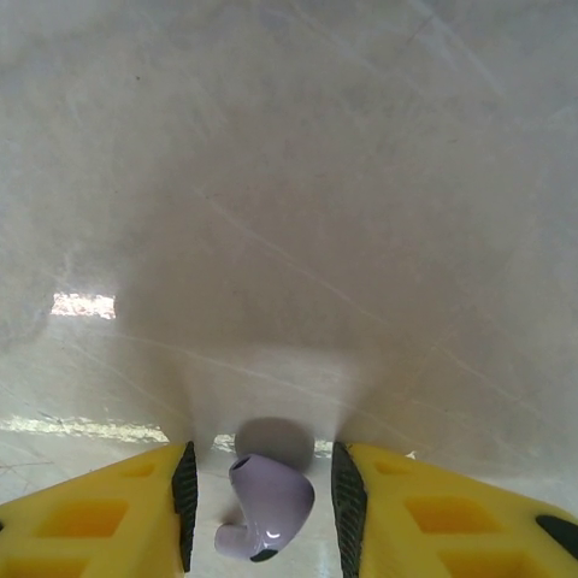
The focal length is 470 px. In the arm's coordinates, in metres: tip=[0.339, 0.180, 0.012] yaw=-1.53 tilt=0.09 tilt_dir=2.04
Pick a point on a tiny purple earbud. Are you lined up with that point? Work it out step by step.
Tiny purple earbud: at (275, 494)
Where the gripper would land: (264, 469)
Gap right in the image ~ 0.002 m
Gap up in the image ~ 0.000 m
Image right, in the arm's axes = (cos(yaw), sin(yaw)) = (cos(-1.53), sin(-1.53)) = (0.041, -0.999)
Image up, in the arm's axes = (-sin(yaw), cos(yaw)) = (0.999, 0.041)
Move = gap right * image right + gap up * image up = 0.002 * (0.041, -0.999) + 0.000 * (0.999, 0.041) = (0.000, -0.002) m
New position = tip + move = (0.339, 0.180) + (0.000, -0.002) = (0.339, 0.178) m
Distance to move = sqrt(0.000**2 + (-0.002)**2) = 0.002 m
Lined up (within 0.02 m)? 0.002 < 0.02, so yes
